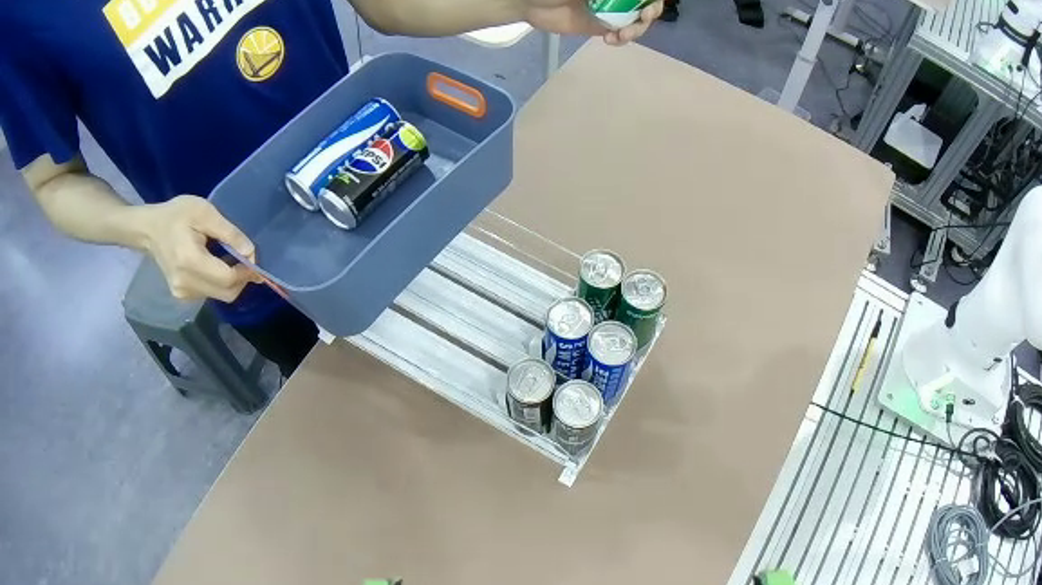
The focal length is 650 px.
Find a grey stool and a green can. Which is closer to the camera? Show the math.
Grey stool: pixel (170, 324), depth ~ 130.0 cm
Green can: pixel (643, 289), depth ~ 70.1 cm
Compare the depths: 70.1 < 130.0
Answer: green can
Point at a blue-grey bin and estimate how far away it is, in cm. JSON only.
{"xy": [344, 275], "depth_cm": 50.2}
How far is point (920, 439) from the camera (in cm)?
96.4
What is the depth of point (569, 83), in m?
1.012
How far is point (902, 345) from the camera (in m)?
1.012
